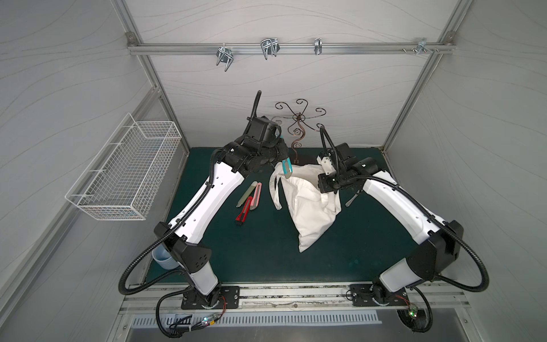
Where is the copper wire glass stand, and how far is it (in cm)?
(298, 126), 95.5 cm
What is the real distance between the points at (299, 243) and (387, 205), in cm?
43.9
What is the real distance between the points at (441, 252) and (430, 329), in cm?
48.4
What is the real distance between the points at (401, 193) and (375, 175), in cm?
7.4
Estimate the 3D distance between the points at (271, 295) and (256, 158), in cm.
56.0
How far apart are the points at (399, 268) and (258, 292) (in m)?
0.49
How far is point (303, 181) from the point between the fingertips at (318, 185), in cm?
8.9
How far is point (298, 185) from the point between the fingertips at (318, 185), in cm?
10.2
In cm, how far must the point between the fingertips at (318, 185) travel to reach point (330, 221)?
15.4
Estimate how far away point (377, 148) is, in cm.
127.1
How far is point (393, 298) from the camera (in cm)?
69.5
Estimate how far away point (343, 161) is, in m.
0.61
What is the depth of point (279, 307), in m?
0.74
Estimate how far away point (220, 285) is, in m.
0.68
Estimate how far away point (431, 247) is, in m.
0.42
